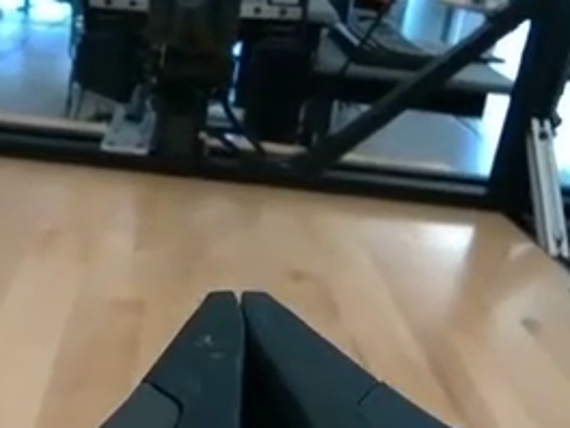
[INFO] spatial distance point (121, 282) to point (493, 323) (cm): 27.3
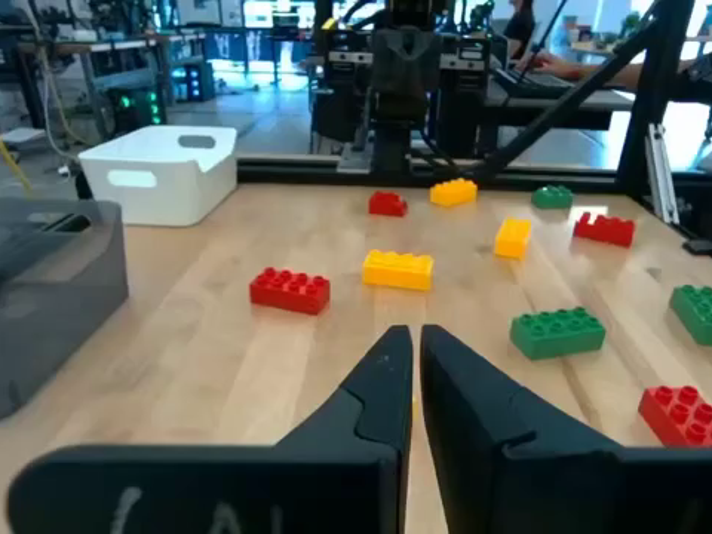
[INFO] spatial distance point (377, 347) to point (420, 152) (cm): 70.6
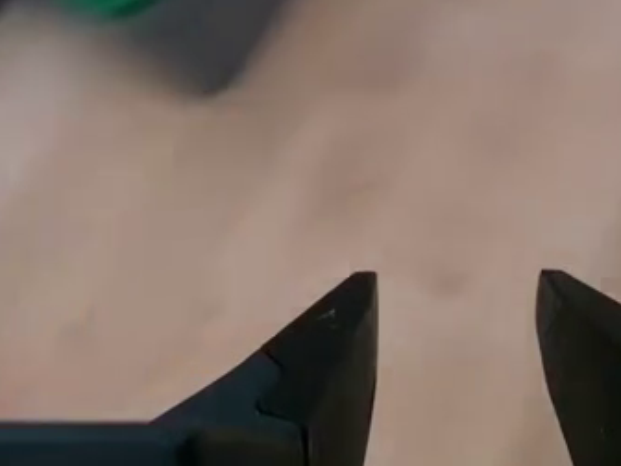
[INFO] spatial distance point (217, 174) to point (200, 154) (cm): 1.2
